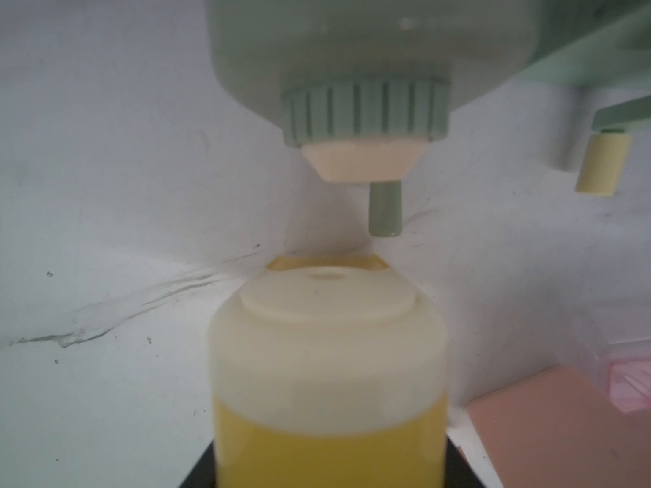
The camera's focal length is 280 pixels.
Operator: Which is nearer to us in this shot, point (73,382) or point (78,94)? Use a full sentence.
Robot: When point (73,382) and point (78,94) are compared by distance to the camera, the closer is point (78,94).
Operator: how far away is point (73,382) from point (553,246)
I need it in cm. Use a full sentence.
Robot: In the real scene, point (553,246) and point (73,382) are separated by 23.8 cm, point to point.
Operator: need distance point (327,211) to point (645,167)
I need it in cm. Use a full sentence.
Robot: The distance separating point (327,211) and point (645,167) is roughly 12.0 cm.
Operator: What depth would a depth sensor at the camera report for point (557,124), in cm? Use a full sentence.
Robot: Relative to the camera, point (557,124) sits at a depth of 10.7 cm.
Operator: what is distance between point (479,297) and point (557,124)
I need it in cm. Use a full sentence.
Robot: Measured in 3D, the distance from point (479,297) to point (557,124) is 6.8 cm.
Operator: depth of point (645,167)
I need it in cm. Use a full sentence.
Robot: The camera sees point (645,167) at a depth of 11.0 cm.
Operator: What depth would a depth sensor at the camera report for point (327,211), in cm? Use a full sentence.
Robot: The z-distance from the camera to point (327,211) is 12.0 cm.
Operator: Say whether point (553,246) is located less than 27 cm from the camera that shot this.
Robot: yes
